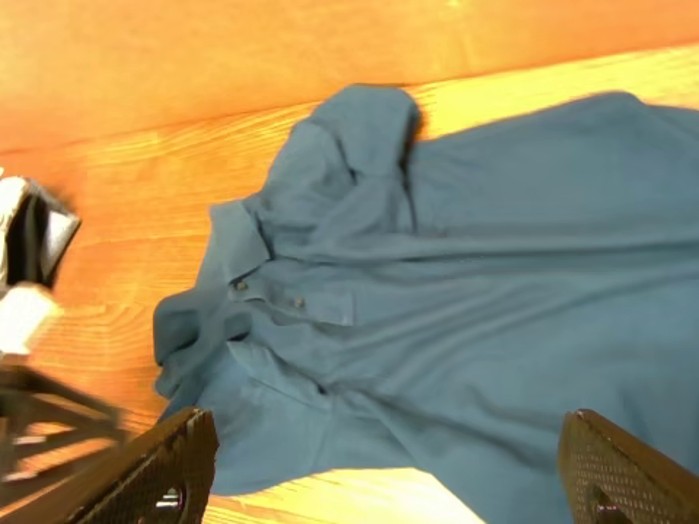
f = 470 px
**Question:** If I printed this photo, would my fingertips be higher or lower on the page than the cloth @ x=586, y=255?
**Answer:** In the photo, the fingertips appear lower than the cloth @ x=586, y=255.

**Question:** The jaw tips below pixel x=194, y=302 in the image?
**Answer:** Yes.

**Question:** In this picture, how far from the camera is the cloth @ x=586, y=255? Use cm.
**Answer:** Somewhere near 41.0 cm.

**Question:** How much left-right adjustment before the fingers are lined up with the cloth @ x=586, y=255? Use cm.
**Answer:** It's 17.2 cm right.

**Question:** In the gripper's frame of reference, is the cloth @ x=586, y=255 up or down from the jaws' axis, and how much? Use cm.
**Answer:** It's 9.5 cm down.

